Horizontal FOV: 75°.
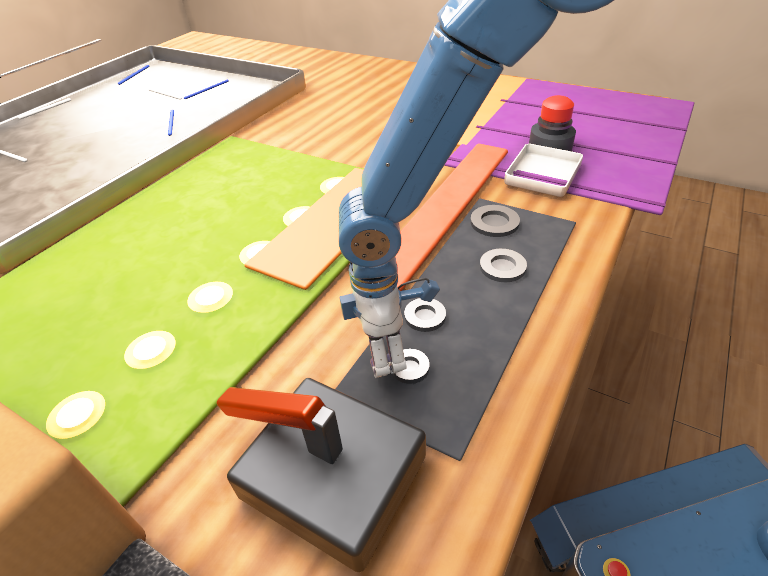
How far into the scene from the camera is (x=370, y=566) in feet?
1.769

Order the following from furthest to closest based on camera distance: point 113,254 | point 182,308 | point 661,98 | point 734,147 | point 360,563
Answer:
point 734,147 → point 661,98 → point 113,254 → point 182,308 → point 360,563

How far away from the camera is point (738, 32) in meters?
1.953

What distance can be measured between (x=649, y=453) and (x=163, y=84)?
6.062ft

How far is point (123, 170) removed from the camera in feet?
3.962

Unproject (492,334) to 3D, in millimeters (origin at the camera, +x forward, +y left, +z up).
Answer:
(764, -166, -71)

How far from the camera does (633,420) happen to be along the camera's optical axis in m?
1.449

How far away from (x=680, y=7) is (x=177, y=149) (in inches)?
79.71

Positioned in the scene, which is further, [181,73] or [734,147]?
[734,147]

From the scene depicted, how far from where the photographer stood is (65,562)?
468 mm

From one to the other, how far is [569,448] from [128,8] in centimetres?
334.3

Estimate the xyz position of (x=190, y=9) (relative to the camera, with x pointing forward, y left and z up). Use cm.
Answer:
(327.1, 127.1, 183.0)

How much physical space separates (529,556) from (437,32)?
1200mm

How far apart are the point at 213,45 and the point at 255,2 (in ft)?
4.335

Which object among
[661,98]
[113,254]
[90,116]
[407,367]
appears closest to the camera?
[407,367]

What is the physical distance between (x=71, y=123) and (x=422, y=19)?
5.915 feet

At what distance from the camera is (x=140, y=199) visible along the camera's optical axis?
3.588 ft

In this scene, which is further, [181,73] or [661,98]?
[181,73]

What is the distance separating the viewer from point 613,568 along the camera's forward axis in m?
0.923

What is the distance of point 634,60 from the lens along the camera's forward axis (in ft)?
7.179

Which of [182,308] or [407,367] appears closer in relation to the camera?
[407,367]

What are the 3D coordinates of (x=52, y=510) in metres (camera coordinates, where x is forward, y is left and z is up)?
(0.438, 0.292, -0.196)

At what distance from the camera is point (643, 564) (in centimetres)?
93.3
